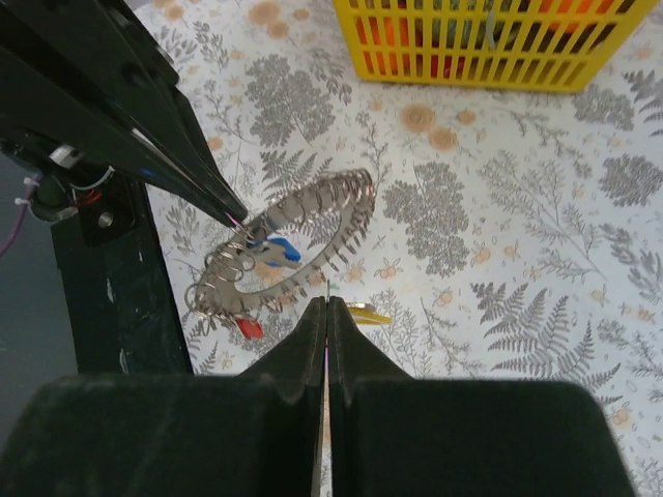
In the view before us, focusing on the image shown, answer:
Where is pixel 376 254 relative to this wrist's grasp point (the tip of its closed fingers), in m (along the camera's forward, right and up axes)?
(0.283, 0.049, 0.018)

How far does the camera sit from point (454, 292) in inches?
16.00

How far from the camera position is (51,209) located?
1.694 feet

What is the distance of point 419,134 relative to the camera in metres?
0.468

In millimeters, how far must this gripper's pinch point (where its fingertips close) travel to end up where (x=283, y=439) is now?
101

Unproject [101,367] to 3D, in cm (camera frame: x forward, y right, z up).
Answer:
(44.1, -25.3, -12.5)

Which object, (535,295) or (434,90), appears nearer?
(535,295)

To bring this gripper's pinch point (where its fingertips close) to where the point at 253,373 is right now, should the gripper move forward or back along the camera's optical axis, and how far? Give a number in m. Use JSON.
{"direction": "back", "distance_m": 0.068}

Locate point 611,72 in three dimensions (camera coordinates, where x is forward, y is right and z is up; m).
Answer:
(0.452, 0.315, 0.203)

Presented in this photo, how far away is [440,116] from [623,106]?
0.194 m

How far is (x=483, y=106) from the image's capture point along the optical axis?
18.32 inches

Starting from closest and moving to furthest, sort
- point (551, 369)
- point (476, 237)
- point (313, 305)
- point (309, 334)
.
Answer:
1. point (309, 334)
2. point (313, 305)
3. point (551, 369)
4. point (476, 237)

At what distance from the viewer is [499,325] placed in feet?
1.279

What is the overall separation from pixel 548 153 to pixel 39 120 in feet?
1.475

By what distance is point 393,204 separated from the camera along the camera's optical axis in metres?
0.446

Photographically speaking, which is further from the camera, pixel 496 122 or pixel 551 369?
pixel 496 122

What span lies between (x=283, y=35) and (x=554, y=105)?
0.354 m

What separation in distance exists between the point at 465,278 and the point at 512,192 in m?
0.108

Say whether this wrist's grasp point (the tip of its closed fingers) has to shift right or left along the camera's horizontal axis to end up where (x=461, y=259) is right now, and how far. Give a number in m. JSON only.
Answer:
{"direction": "right", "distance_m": 0.134}

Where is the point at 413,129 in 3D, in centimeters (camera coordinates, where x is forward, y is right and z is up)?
(47.0, 9.5, 14.2)

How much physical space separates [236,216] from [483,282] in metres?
0.288

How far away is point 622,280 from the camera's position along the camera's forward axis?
1.261 feet

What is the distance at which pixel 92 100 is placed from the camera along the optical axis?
157 millimetres

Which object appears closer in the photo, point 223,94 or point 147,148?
point 147,148

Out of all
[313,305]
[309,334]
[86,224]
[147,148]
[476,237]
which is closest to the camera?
[309,334]

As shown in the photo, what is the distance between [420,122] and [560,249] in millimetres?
206

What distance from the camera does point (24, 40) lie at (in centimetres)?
14.0
